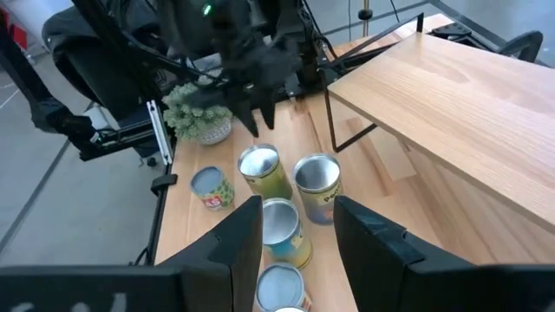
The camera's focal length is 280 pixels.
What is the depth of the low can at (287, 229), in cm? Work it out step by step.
Real span ≈ 8.2 cm
Edge pixels: (287, 200), (287, 262)
Span in pixels = 262 − 200 = 62 px
Distance = focal length × real span ÷ span in pixels = 280 × 8.2 ÷ 62 = 37.0 cm
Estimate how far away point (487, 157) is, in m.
0.288
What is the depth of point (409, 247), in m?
0.065
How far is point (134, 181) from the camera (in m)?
1.922
